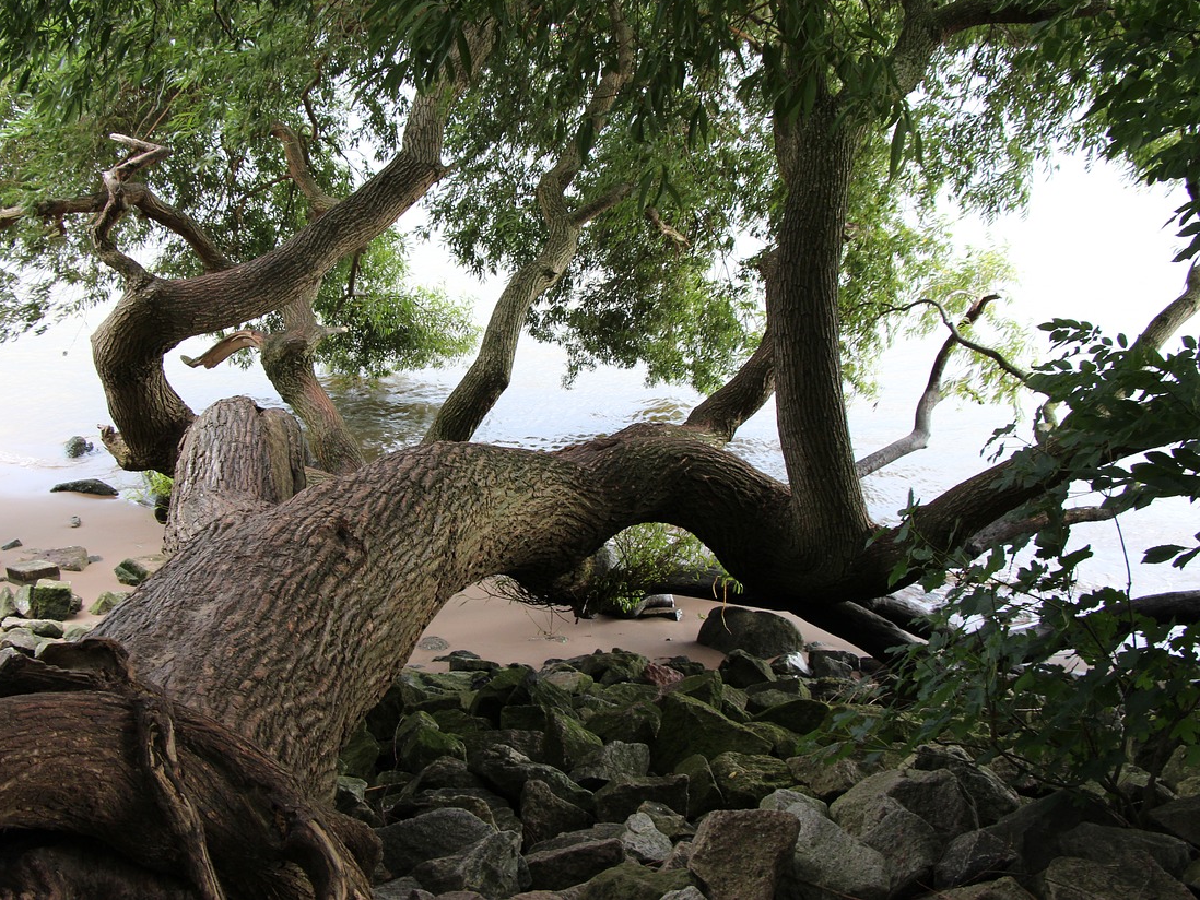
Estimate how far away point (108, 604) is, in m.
5.133
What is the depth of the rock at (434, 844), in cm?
243.6
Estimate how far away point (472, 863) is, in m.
2.227
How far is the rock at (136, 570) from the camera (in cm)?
585.5
